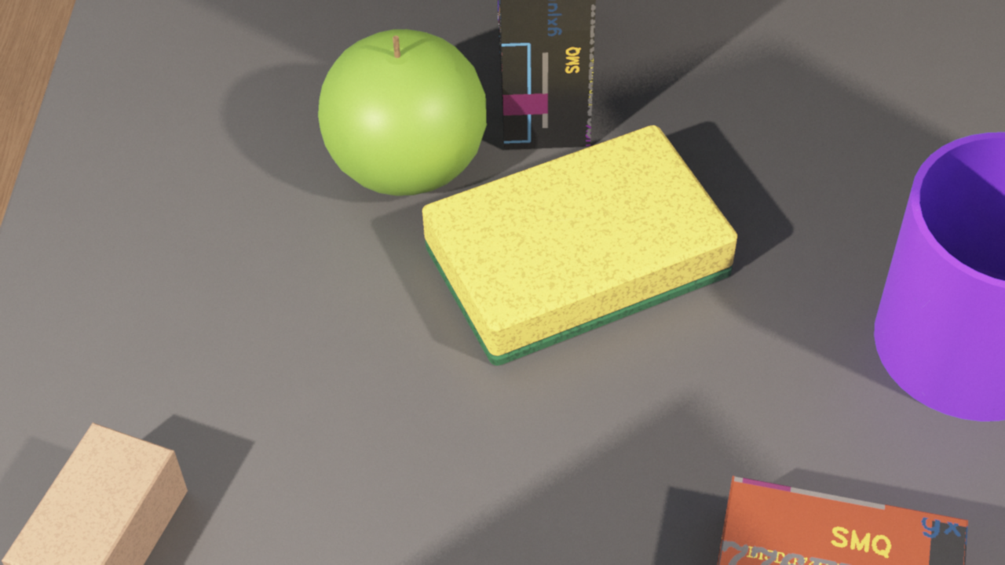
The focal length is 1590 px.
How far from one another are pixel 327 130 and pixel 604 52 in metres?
0.153

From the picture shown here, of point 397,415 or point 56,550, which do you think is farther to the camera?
point 397,415

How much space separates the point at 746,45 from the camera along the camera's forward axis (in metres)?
0.750

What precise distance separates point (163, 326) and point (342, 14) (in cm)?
19.7

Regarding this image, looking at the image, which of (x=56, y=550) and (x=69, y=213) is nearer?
(x=56, y=550)

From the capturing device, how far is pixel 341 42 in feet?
2.479

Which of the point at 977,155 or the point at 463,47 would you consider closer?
the point at 977,155

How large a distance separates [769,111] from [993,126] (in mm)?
100

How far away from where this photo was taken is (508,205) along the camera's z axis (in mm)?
655

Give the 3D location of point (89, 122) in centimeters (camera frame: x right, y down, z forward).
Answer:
(-18.8, -7.3, 72.6)

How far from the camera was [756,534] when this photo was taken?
56.0 cm

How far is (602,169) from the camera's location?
0.666 meters

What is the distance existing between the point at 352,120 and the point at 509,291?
98mm

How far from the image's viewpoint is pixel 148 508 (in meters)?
0.573

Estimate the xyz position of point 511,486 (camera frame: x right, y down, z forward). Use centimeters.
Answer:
(0.3, 7.7, 60.2)

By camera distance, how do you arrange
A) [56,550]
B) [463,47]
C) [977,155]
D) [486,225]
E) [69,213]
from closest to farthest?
[56,550] → [977,155] → [486,225] → [69,213] → [463,47]

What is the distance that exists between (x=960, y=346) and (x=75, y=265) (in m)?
0.361

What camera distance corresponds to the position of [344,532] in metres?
0.591

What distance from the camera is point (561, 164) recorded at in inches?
26.33

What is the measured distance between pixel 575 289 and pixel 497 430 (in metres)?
0.063

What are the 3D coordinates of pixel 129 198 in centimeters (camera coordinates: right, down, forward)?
(-16.3, -3.7, 69.6)

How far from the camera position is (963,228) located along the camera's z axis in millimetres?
640

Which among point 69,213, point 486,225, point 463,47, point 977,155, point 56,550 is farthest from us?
point 463,47
